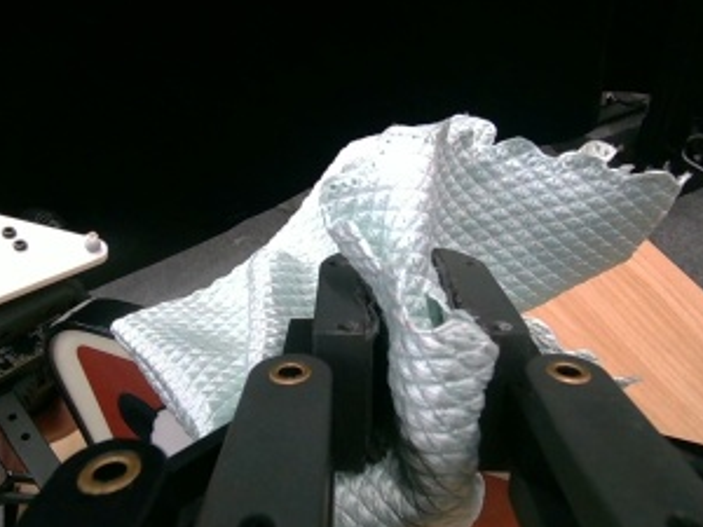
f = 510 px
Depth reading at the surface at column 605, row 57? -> Depth: 120.3 centimetres.
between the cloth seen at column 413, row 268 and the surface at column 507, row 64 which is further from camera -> I'd go with the surface at column 507, row 64.
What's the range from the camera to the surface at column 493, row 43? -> The surface at column 493, row 43 sits about 112.3 centimetres away.
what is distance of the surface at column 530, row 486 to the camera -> 6.9 centimetres.
